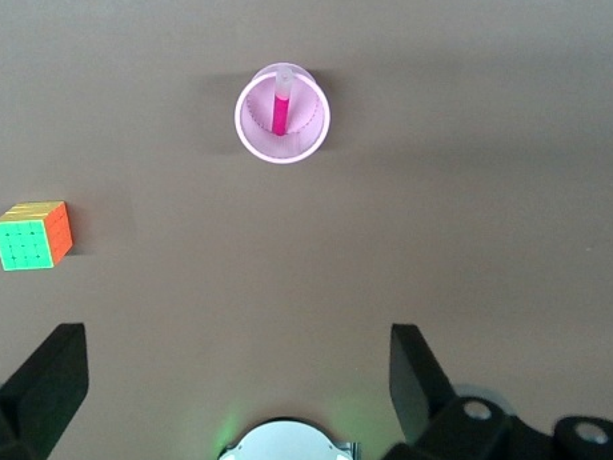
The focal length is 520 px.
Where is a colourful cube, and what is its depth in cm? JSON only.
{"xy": [32, 234], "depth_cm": 57.7}
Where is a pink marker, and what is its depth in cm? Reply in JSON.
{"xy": [284, 74], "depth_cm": 47.5}
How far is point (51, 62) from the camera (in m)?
0.579
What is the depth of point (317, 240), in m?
0.635
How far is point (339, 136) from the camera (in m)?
0.596
